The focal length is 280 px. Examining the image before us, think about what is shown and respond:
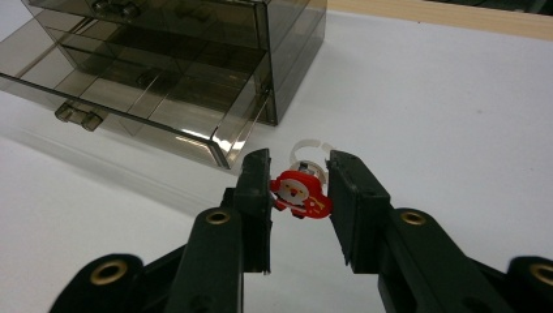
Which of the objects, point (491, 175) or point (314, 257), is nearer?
point (314, 257)

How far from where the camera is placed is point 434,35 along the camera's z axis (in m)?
0.29

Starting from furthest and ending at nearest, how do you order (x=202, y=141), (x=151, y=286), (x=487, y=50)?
(x=487, y=50)
(x=202, y=141)
(x=151, y=286)

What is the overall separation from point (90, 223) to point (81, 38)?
0.535ft

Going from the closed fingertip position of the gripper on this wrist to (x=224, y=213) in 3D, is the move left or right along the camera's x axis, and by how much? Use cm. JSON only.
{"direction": "left", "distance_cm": 2.2}

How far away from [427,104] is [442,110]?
0.01m

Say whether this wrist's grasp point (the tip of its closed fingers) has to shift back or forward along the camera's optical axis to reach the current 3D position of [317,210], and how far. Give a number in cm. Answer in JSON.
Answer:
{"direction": "back", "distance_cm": 1.9}

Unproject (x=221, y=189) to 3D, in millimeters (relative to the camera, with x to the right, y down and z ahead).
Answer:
(-40, 24, 207)

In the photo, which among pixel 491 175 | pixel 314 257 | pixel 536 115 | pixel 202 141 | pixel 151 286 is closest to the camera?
pixel 151 286

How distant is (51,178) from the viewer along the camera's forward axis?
0.737ft

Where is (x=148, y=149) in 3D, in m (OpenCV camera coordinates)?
(-0.106, -0.007, 0.234)

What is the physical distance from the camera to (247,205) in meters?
0.07

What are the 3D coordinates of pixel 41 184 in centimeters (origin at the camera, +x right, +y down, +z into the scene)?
(-18.5, 2.2, 22.2)

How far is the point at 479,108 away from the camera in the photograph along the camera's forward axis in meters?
0.23

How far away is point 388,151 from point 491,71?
13.8 cm

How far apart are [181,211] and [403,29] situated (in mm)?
285

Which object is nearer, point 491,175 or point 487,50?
point 491,175

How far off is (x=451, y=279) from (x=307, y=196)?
0.05m

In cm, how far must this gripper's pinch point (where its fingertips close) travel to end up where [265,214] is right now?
4.0

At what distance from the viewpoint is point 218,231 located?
6.5 cm

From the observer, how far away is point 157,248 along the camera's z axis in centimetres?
18.5

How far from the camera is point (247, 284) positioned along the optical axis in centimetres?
16.8

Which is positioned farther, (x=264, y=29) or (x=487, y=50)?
(x=487, y=50)

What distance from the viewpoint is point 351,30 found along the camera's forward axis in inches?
12.02

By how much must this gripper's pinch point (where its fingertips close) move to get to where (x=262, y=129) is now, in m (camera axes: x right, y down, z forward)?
(-0.019, -0.031, 0.124)

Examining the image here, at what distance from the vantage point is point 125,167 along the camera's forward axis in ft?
0.74

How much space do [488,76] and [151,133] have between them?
283mm
